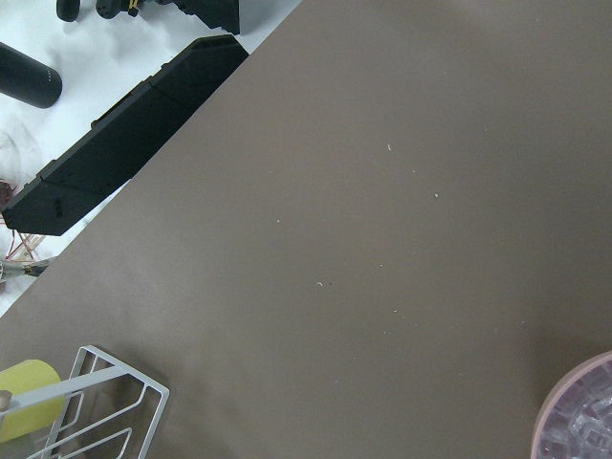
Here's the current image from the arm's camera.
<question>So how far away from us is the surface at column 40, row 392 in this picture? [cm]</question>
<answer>~42.5 centimetres</answer>
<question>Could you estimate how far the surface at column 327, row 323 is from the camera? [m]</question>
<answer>~0.480 metres</answer>
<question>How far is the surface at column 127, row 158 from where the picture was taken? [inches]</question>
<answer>~23.7 inches</answer>
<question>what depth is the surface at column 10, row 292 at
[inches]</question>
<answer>~29.0 inches</answer>
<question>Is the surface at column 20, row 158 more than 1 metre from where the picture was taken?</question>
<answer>No</answer>
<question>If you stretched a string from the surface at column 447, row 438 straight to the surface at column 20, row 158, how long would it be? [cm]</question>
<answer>~77.5 centimetres</answer>
